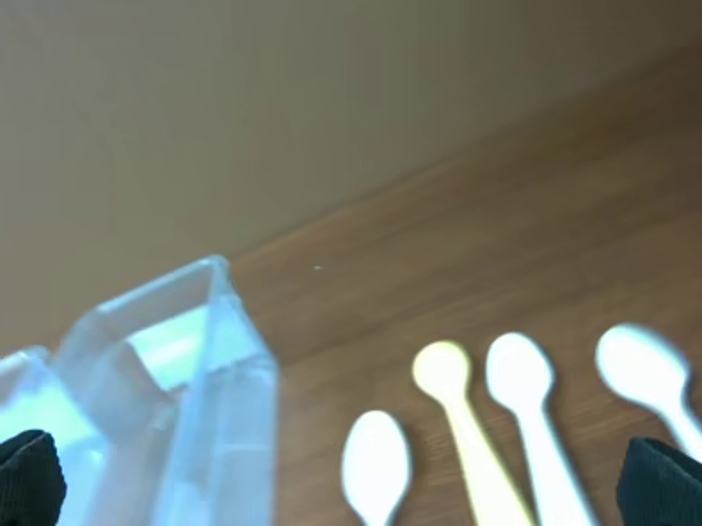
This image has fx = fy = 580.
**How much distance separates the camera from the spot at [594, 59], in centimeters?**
57.3 cm.

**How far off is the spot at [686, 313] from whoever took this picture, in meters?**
0.318 m, roughly.

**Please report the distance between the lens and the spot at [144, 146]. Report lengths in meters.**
It's roughly 0.580 m from the lens.

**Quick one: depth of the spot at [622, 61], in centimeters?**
About 57.6 cm.

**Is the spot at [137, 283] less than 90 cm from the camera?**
yes

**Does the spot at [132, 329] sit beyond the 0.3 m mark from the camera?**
yes

